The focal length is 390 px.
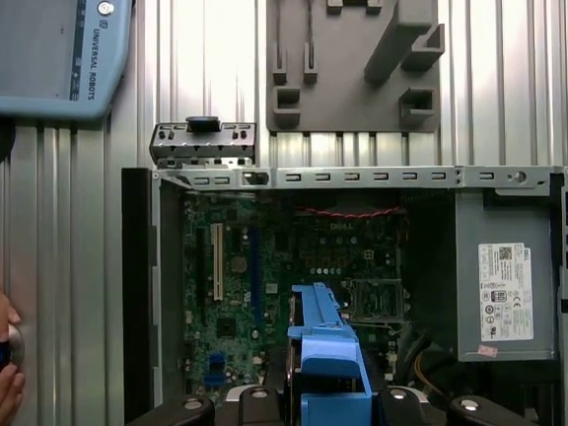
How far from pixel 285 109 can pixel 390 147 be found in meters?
0.138

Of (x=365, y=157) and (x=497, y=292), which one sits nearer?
(x=497, y=292)

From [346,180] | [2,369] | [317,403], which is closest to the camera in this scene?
[317,403]

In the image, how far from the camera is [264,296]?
1.457ft

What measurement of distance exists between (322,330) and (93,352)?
41.8 cm

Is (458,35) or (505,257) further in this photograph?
(458,35)

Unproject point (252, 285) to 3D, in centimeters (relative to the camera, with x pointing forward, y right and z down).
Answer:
(44.1, -3.5, 8.2)

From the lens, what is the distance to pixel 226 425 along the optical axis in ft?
0.336

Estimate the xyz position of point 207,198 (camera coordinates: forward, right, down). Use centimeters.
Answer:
(44.6, -8.7, -1.6)

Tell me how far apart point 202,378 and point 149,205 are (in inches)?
9.50

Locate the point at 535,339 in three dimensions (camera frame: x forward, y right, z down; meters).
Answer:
(0.302, 0.201, 0.101)

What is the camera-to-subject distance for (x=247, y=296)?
1.455ft

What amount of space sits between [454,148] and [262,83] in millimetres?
244

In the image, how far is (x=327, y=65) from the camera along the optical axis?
1.526 feet

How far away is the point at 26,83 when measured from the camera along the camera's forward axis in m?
0.440

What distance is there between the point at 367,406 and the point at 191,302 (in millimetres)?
358

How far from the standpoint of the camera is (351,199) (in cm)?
30.4

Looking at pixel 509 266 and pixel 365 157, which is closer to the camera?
pixel 509 266

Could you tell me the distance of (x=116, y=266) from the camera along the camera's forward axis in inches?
18.30

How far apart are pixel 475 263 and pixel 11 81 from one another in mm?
512

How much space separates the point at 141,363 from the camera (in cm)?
28.9

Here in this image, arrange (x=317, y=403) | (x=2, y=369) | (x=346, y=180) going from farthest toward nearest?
(x=2, y=369) > (x=346, y=180) > (x=317, y=403)

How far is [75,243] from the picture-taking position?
0.465 m
